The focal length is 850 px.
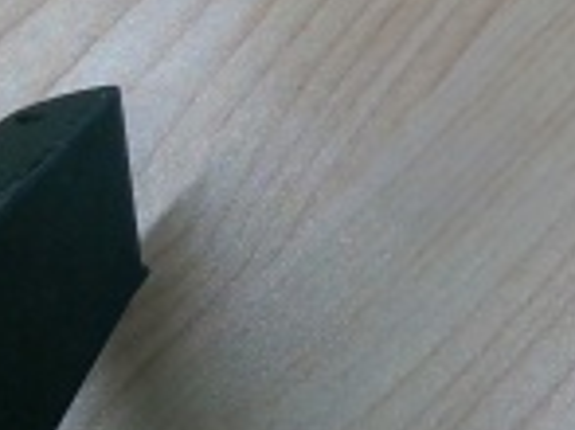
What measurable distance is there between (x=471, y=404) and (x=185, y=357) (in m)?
0.033

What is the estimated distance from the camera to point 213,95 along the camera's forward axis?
114 mm

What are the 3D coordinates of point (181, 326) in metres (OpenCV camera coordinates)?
(-0.012, 0.013, 0.104)

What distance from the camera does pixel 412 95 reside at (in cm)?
11.0

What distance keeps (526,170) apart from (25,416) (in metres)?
0.063

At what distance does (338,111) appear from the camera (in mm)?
111

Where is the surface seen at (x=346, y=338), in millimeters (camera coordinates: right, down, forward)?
(7, 14, 101)

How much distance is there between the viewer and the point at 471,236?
0.338 ft

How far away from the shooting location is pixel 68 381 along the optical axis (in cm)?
8.2

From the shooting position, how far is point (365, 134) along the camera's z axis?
0.109m

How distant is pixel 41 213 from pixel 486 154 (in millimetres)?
55

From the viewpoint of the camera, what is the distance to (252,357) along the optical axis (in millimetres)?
102

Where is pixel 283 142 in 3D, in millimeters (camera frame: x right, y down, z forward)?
(0, -9, 110)

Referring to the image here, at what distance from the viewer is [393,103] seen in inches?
4.34

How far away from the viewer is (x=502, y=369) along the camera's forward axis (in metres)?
0.097

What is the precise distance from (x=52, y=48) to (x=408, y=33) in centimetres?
4.9
